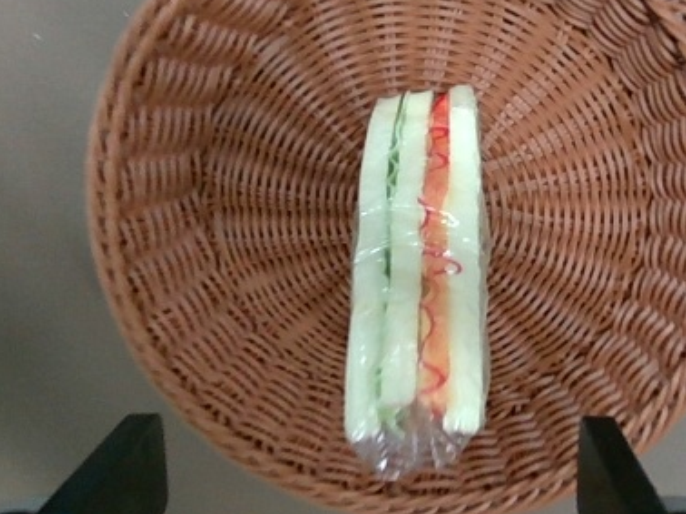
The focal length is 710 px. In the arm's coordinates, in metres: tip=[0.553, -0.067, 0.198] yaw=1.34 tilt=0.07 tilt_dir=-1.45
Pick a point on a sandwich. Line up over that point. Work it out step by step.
Sandwich: at (420, 271)
Going straight down, the gripper lands at: (413, 285)
Gap right in the picture ≈ 0.002 m
Gap up in the picture ≈ 0.004 m
Picture right, in the arm's axes = (cos(yaw), sin(yaw)) = (cos(1.34), sin(1.34)) = (0.229, 0.973)
Picture up, in the arm's axes = (-sin(yaw), cos(yaw)) = (-0.973, 0.229)
Move = gap right * picture right + gap up * picture up = 0.002 * (0.229, 0.973) + 0.004 * (-0.973, 0.229) = (-0.003, 0.003) m
New position = tip + move = (0.553, -0.067) + (-0.003, 0.003) = (0.550, -0.064) m
Length of the move = sqrt((-0.003)^2 + 0.003^2) = 0.004 m
Already lined up (within 0.02 m)? 0.004 < 0.02, so yes
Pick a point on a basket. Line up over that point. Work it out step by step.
Basket: at (209, 173)
Going straight down, the gripper lands at: (413, 285)
Gap right in the picture ≈ -0.108 m
Gap up in the picture ≈ 0.030 m
Picture right, in the arm's axes = (cos(yaw), sin(yaw)) = (cos(1.34), sin(1.34)) = (0.229, 0.973)
Picture up, in the arm's axes = (-sin(yaw), cos(yaw)) = (-0.973, 0.229)
Move = gap right * picture right + gap up * picture up = -0.108 * (0.229, 0.973) + 0.030 * (-0.973, 0.229) = (-0.054, -0.098) m
New position = tip + move = (0.553, -0.067) + (-0.054, -0.098) = (0.499, -0.165) m
Length of the move = sqrt((-0.054)^2 + (-0.098)^2) = 0.112 m
Already lined up (within 0.02 m)? 0.112 >= 0.02, so no
